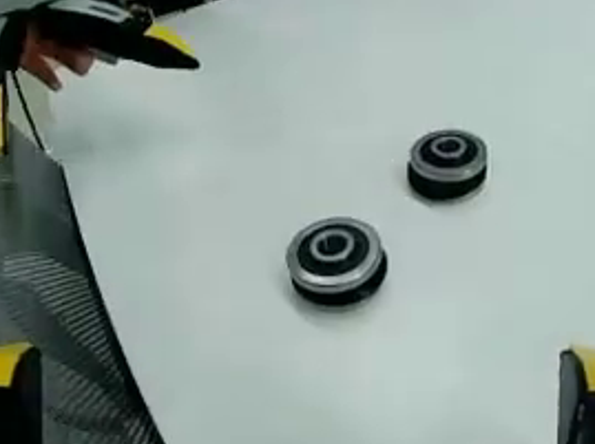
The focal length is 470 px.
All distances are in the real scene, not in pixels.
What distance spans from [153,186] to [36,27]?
6.32 inches

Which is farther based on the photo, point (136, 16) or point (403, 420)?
point (136, 16)

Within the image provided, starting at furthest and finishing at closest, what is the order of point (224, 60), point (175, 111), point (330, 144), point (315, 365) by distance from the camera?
point (224, 60) > point (175, 111) > point (330, 144) > point (315, 365)

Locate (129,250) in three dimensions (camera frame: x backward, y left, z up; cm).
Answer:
(-25.8, 9.6, -1.9)

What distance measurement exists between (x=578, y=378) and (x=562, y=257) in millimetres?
119

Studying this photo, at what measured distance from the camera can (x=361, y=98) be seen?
0.33 m

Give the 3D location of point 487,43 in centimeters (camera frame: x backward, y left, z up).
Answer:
(-36.4, -16.9, 15.1)

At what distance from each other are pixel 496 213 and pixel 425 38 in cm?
23.7

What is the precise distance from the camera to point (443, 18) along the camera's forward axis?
42.3cm

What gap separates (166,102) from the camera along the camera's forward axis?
39.9 centimetres

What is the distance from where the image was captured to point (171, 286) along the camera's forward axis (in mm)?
230

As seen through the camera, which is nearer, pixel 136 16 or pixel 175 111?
pixel 136 16

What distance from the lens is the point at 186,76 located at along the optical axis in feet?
1.44

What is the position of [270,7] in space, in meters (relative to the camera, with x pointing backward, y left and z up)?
(-0.562, 0.034, 0.277)

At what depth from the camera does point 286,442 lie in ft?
0.52

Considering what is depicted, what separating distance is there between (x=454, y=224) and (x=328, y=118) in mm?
136

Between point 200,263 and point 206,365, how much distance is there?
64 millimetres

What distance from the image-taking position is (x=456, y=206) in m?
0.23

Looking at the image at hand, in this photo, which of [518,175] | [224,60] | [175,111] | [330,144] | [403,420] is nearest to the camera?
[403,420]

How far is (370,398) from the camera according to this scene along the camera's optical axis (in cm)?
16.6

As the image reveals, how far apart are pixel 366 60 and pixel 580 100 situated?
18.5 cm

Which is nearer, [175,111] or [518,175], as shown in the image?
[518,175]

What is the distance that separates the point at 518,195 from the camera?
22.4 cm
